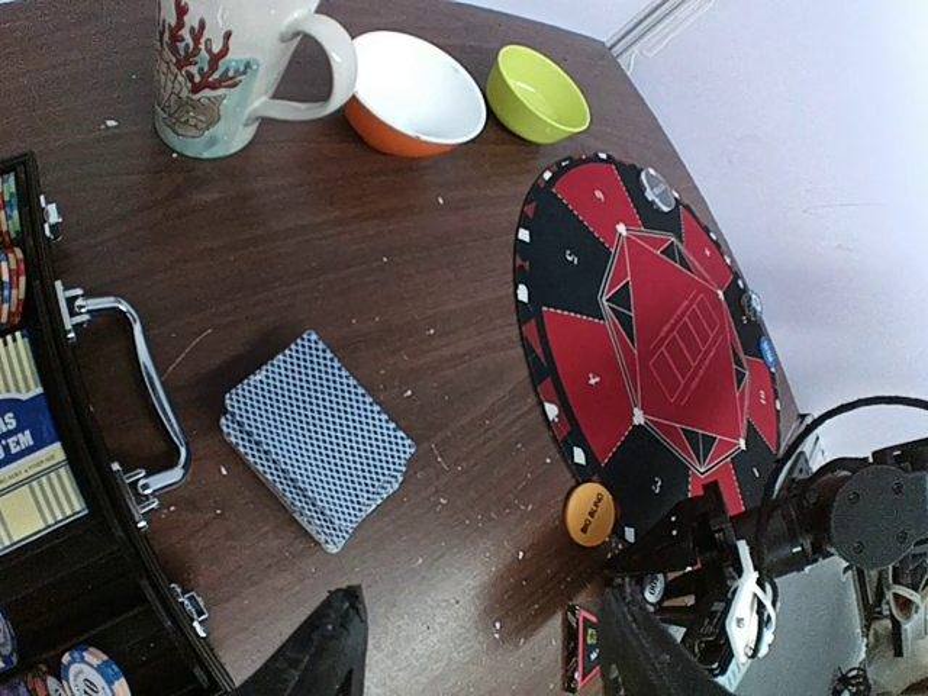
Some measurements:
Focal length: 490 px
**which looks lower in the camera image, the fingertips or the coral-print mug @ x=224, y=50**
the fingertips

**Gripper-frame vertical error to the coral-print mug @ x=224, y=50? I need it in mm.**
up: 148 mm

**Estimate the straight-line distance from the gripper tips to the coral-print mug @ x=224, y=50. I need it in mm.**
257 mm

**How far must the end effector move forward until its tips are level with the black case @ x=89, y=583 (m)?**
0.04 m

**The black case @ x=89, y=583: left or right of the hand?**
left

